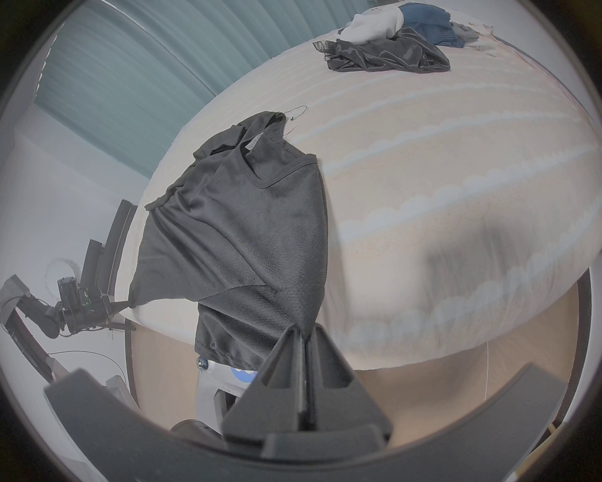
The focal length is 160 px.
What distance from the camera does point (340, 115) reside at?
17.5 centimetres

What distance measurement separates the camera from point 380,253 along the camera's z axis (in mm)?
108

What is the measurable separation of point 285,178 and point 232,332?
153 mm

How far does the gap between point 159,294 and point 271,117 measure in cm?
35.2

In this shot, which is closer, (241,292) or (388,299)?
(388,299)

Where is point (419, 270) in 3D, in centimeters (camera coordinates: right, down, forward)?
(7.9, 2.0, 9.3)

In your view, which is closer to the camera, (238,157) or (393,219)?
(393,219)

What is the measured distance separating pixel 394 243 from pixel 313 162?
106 mm

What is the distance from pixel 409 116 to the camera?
13.0cm

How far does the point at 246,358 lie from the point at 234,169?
215 mm

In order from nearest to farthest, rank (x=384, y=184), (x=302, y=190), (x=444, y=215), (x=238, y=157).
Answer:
1. (x=444, y=215)
2. (x=384, y=184)
3. (x=302, y=190)
4. (x=238, y=157)

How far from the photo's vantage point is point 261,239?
0.476 feet

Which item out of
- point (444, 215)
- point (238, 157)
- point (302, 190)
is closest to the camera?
point (444, 215)

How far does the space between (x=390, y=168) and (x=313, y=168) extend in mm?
71

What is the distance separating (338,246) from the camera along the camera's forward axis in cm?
12.3

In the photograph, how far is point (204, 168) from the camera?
0.242 meters

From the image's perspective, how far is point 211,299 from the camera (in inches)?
6.01

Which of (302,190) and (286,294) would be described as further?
(302,190)

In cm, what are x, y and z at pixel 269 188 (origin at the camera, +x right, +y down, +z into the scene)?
(-3.2, -5.5, 16.2)

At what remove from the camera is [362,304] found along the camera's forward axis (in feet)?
0.338

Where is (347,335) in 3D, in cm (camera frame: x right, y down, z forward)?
(3.3, 6.6, 10.2)

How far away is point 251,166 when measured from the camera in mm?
186

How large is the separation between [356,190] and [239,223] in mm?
119
